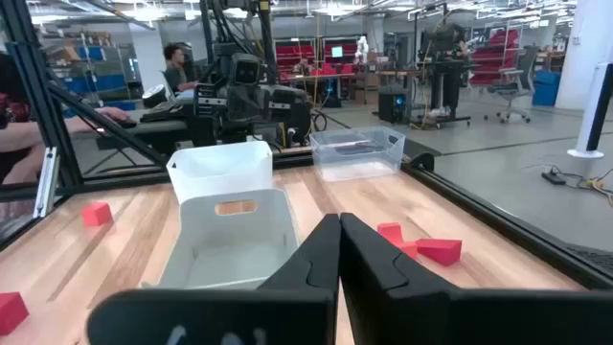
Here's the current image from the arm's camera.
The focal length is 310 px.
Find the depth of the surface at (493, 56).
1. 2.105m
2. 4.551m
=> 2.
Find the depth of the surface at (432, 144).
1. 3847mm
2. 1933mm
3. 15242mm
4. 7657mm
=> 1.
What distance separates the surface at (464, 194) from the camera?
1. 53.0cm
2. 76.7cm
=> 1.
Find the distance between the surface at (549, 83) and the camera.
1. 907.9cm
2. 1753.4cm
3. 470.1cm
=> 3.
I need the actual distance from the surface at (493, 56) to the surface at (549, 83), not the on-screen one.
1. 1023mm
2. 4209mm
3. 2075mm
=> 1.
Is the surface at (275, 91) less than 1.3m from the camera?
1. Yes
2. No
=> 1.
